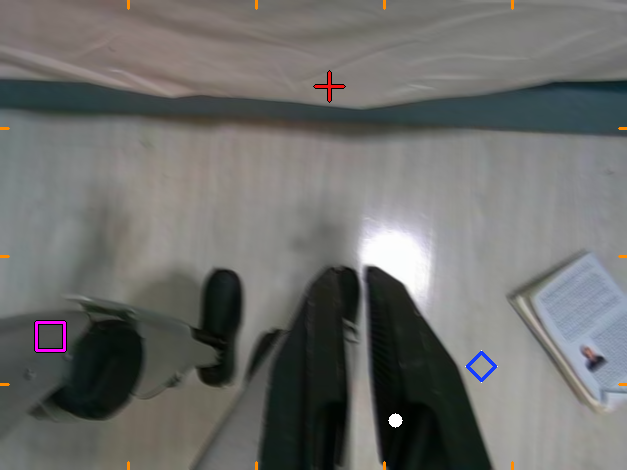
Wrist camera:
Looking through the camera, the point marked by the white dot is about 3 inches away.
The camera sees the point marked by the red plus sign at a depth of 17 inches.
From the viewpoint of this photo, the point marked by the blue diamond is 26 inches away.
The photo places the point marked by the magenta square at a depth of 12 inches.
